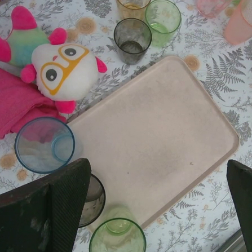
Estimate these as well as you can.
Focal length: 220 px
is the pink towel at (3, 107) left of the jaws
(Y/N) Y
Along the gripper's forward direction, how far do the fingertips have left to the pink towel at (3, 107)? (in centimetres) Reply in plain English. In the gripper's forward direction, the gap from the tips to the pink towel at (3, 107) measures 19.6 cm.
